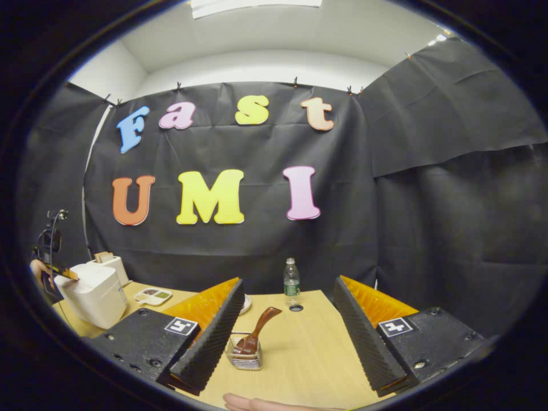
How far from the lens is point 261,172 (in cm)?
94.8

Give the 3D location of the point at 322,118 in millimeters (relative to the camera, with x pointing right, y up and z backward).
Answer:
(298, 630, -1005)

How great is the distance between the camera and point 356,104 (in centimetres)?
100.5

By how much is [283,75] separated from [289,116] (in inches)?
20.14

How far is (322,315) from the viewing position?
20.82 inches

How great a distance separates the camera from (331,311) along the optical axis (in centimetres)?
55.0

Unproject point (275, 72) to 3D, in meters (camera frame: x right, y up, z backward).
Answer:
(-0.019, 1.180, -1.054)

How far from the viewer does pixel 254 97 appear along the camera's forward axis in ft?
3.271

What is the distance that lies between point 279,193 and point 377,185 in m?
0.571

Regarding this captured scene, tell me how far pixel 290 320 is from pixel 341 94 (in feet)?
5.048

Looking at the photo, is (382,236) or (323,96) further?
(323,96)

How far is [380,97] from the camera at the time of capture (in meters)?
0.793

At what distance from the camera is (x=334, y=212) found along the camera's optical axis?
0.945m

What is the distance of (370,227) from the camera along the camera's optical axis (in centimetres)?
92.4

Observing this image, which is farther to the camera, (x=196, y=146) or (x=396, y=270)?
(x=196, y=146)

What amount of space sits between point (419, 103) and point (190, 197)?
1.296 meters

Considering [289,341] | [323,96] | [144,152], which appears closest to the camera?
[289,341]
